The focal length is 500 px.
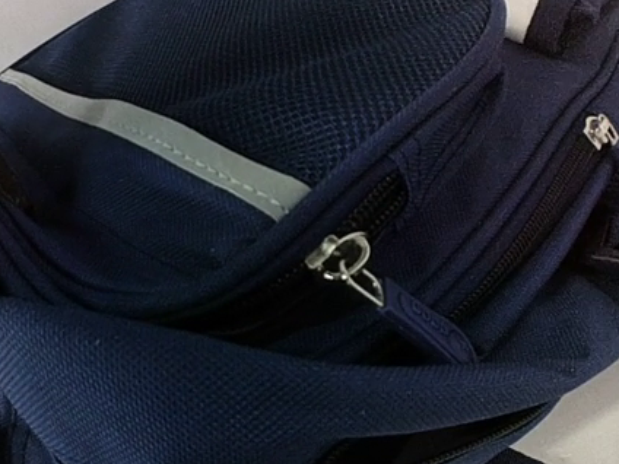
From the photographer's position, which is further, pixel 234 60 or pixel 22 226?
pixel 234 60

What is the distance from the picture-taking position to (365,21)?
0.13m

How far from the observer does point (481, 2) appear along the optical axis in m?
0.13

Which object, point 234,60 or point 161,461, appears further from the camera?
point 234,60

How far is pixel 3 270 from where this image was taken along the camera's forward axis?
3.43 inches

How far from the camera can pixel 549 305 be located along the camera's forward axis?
12.3 centimetres

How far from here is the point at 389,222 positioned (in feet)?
0.33

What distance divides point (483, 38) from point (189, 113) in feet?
0.26

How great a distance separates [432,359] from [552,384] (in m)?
0.03

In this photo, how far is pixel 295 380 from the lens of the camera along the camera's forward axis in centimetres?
7.2

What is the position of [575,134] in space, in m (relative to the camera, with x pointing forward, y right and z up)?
(0.139, 0.082, 0.030)

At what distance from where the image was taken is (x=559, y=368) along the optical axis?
0.340ft

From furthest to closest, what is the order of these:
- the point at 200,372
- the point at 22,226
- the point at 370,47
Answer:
1. the point at 370,47
2. the point at 22,226
3. the point at 200,372

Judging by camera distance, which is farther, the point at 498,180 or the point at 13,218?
the point at 498,180

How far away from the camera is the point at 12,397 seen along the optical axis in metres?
0.07

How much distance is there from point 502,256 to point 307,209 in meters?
0.06

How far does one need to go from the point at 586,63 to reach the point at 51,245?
0.17m

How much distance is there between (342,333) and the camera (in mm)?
101

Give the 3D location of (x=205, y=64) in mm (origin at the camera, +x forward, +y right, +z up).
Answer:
(142, -30, 50)

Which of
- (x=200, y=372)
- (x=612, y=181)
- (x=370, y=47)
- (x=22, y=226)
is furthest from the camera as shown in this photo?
(x=612, y=181)

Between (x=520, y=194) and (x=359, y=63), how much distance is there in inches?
2.08

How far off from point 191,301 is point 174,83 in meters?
0.08

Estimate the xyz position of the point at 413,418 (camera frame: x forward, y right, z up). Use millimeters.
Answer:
(80, 18, -31)
